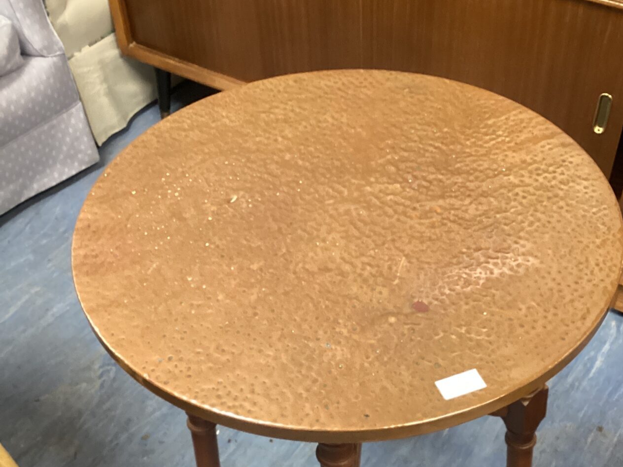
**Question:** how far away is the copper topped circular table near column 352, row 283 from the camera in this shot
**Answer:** Relative to the camera, the copper topped circular table near column 352, row 283 sits at a depth of 137.2cm.

